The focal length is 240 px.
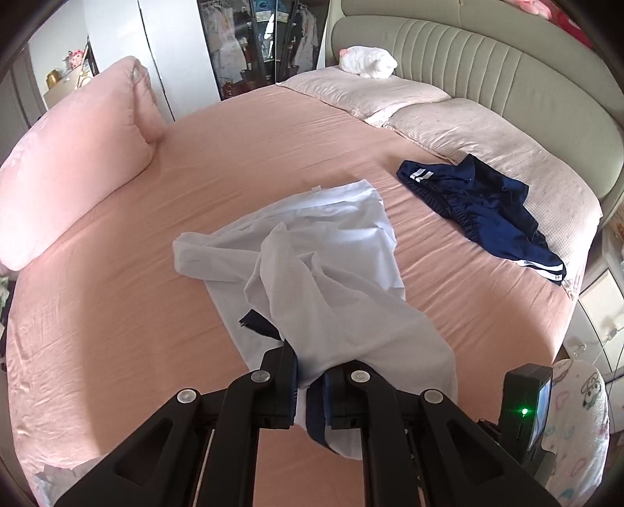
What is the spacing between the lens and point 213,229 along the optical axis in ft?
1.290

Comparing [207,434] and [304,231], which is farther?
[304,231]

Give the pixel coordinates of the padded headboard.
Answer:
(488, 66)

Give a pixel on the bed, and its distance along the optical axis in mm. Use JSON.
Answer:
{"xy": [249, 128], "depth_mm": 627}

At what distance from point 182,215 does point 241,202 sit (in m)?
0.129

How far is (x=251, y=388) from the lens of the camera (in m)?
0.070

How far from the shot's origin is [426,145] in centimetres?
49.6

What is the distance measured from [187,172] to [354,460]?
0.664 metres

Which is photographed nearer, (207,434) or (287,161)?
(207,434)

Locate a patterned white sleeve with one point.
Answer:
[577, 421]

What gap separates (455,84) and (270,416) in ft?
3.611

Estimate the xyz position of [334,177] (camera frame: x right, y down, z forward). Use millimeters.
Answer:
(46, -170, 444)

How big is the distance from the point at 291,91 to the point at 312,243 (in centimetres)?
85.7

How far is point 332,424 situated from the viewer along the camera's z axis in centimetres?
6.5

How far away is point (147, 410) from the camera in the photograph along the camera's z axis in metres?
0.226

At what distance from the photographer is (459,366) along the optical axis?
23.4cm

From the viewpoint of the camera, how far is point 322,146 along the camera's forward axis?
518 mm

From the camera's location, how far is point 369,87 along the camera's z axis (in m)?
0.657

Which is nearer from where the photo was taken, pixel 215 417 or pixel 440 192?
pixel 215 417

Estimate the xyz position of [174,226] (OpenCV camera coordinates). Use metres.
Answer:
(-0.264, -0.075, 0.411)
